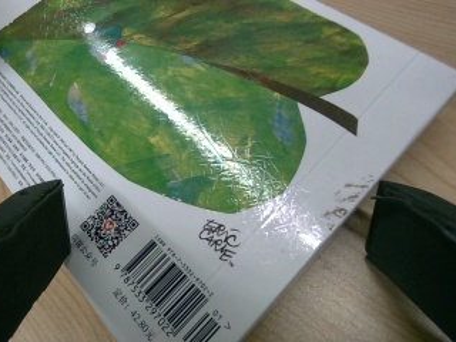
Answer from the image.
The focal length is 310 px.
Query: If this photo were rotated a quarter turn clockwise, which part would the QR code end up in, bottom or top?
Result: top
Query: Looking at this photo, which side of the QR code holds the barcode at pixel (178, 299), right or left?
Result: right
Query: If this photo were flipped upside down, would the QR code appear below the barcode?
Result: yes
